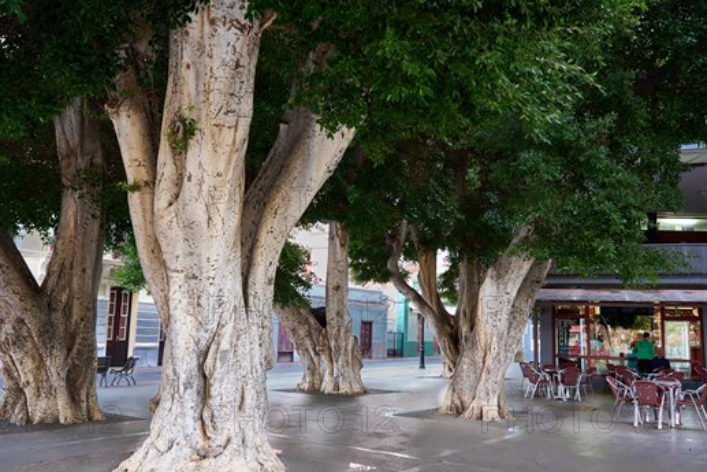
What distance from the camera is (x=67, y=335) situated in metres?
11.1

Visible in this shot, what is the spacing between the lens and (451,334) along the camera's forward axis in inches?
616

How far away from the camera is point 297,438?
10.1 metres

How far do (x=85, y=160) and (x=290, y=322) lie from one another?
8.65m

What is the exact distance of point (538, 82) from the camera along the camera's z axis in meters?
7.42

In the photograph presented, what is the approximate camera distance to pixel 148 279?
8.05 meters

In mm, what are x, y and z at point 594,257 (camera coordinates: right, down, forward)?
(3776, 343, 10481)

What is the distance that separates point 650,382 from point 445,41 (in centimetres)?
805

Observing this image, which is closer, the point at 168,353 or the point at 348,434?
the point at 168,353

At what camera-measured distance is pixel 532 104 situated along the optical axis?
299 inches

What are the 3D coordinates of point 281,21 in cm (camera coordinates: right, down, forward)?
(-78, -231, 713)

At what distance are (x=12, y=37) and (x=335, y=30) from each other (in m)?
4.53

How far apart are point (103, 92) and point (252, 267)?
2686 millimetres

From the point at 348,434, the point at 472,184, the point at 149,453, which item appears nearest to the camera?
the point at 149,453

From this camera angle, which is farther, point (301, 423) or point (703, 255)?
point (703, 255)

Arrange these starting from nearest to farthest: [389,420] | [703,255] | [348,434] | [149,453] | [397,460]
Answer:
[149,453], [397,460], [348,434], [389,420], [703,255]

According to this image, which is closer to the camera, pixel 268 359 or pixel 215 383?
pixel 215 383

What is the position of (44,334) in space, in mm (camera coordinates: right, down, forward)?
(-5010, 1596, 10667)

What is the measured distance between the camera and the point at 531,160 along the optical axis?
9.97m

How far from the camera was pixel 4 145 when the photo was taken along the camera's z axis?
11795 mm

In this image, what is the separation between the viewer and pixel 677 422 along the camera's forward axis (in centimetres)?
1224

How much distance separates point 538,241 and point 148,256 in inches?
252

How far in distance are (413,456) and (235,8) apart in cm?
600
